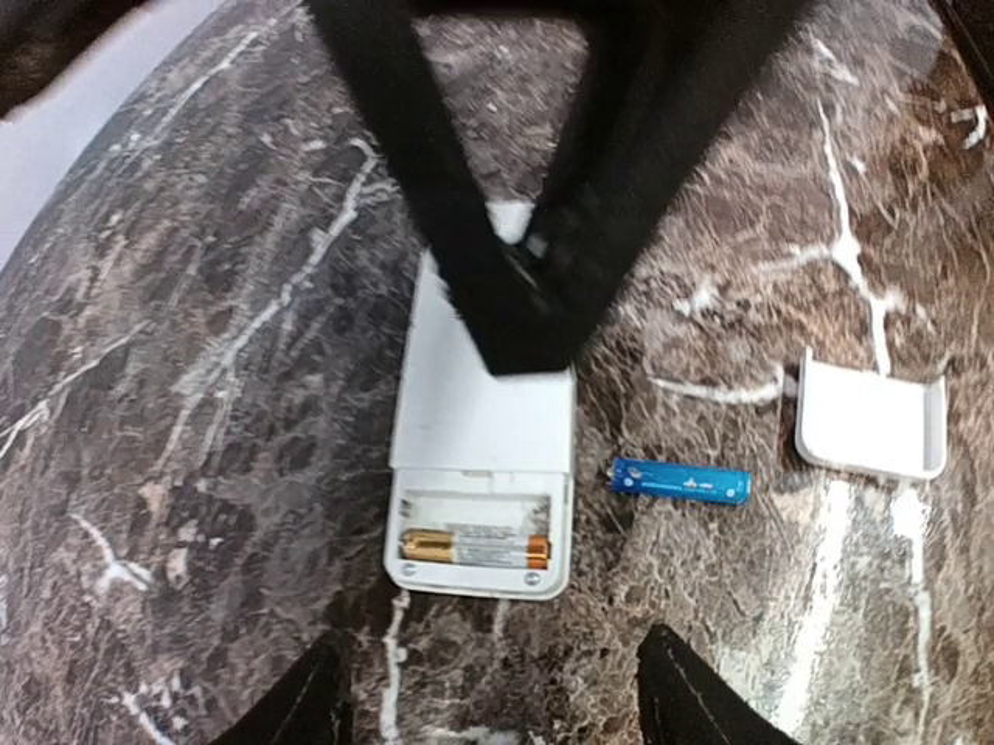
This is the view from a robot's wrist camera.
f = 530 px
Query: Reading the scene right to left like a line of text, which comes first, the pale tan battery at pixel 440,547 or the slim bluish battery at pixel 632,477?
Result: the slim bluish battery
Query: Which way should I push the slim bluish battery at pixel 632,477 to get it farther from the pale tan battery at pixel 440,547: left or right, from the camera's view?
Result: right
